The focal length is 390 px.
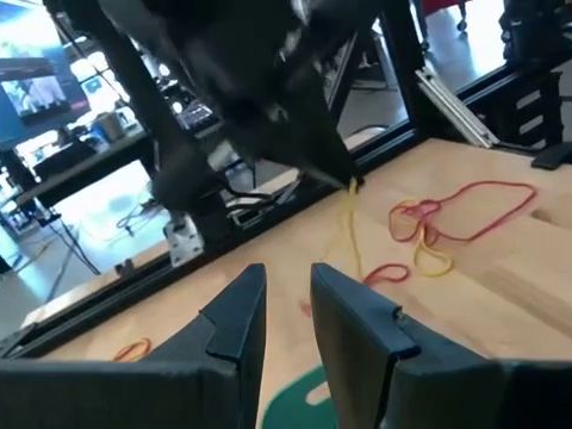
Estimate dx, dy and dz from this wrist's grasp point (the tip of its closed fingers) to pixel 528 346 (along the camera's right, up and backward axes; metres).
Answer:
(0.162, -0.069, -0.162)

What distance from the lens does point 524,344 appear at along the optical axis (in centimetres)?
27.4

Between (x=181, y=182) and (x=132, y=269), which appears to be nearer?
(x=181, y=182)

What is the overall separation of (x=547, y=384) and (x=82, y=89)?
5.231 feet

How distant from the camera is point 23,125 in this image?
0.990m

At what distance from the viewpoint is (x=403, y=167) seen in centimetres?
57.6

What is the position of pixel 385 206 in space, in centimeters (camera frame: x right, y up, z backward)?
(12.5, 1.0, -50.3)

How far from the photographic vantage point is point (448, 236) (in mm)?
403

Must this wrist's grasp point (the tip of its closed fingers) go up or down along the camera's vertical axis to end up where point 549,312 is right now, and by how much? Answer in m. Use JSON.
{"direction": "down", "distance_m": 0.050}

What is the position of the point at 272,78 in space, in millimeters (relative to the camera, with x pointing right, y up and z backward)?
(-9, 80, -228)

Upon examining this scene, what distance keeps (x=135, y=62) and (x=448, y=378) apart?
0.509 metres

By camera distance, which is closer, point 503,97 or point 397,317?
point 397,317

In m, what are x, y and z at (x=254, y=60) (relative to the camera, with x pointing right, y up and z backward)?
(-0.018, 0.087, -0.218)

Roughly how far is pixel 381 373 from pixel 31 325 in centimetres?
67.7

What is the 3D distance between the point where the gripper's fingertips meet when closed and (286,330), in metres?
0.284

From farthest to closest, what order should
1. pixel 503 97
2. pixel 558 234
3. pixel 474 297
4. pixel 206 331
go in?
1. pixel 503 97
2. pixel 558 234
3. pixel 474 297
4. pixel 206 331

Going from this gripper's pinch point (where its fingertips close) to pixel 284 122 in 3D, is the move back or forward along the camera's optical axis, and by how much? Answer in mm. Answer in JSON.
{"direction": "forward", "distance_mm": 127}

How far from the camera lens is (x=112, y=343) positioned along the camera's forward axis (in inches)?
18.87

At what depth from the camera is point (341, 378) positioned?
0.275 feet

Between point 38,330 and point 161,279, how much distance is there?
8.54 inches

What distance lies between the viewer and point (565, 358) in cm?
25.7

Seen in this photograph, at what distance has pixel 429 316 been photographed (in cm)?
32.7

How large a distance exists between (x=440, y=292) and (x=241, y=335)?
0.318 m

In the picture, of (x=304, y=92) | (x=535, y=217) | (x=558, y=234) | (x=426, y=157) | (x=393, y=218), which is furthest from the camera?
(x=426, y=157)

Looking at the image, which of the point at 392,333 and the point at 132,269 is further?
the point at 132,269

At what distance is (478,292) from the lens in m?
0.329

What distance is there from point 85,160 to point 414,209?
0.958 m
